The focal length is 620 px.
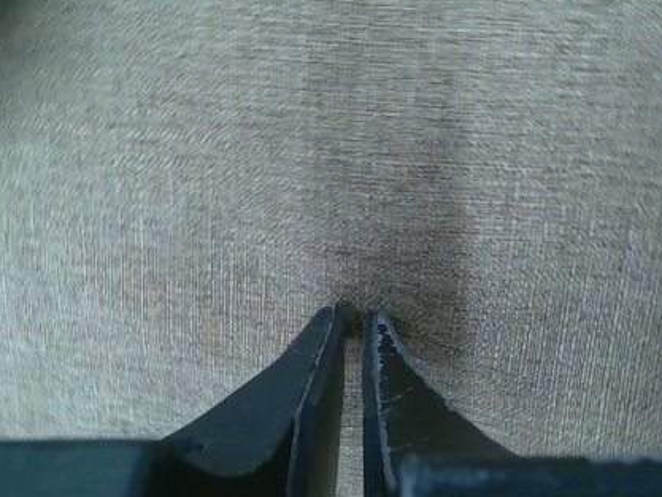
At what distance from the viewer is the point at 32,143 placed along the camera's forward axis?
0.505 feet

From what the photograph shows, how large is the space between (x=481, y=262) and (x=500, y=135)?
1.12 inches

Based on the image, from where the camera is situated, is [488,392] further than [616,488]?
Yes

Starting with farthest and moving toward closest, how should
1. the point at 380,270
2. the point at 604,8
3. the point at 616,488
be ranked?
the point at 380,270 > the point at 604,8 > the point at 616,488

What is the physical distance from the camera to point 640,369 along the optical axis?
134 millimetres

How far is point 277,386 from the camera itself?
98 mm

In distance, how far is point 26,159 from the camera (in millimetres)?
156

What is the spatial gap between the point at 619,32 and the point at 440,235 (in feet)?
0.185

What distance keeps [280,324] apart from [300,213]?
0.094 ft

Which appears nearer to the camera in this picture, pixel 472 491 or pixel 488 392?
pixel 472 491

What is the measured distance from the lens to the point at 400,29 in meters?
0.127

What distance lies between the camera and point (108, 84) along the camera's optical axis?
0.145 metres

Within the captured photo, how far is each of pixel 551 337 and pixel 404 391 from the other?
0.191ft

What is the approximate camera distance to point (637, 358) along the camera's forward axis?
5.26 inches

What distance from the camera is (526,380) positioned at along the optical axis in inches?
5.61

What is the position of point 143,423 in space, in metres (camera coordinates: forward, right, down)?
(0.170, -0.049, 0.046)

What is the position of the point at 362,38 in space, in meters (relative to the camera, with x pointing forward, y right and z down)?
(0.129, 0.007, -0.044)

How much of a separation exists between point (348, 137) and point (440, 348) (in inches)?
2.10

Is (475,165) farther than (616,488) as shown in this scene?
Yes

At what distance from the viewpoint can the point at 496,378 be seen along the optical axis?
14.4 centimetres

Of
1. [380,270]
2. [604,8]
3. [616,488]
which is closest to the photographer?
[616,488]

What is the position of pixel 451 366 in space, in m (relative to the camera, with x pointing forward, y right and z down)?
(0.145, 0.029, 0.028)
